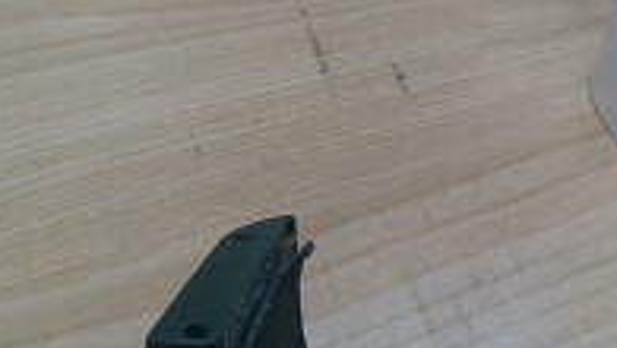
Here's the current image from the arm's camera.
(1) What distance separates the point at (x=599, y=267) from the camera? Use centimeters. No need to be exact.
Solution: about 17 centimeters
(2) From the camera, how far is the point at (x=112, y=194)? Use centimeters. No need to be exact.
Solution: about 20 centimeters
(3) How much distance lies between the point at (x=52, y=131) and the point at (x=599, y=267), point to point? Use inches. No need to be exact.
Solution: about 6 inches
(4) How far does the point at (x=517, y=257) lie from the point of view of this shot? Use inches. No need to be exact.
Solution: about 7 inches
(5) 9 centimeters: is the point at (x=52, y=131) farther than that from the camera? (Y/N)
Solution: Y
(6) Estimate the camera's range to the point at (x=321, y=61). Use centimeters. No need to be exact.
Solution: about 22 centimeters
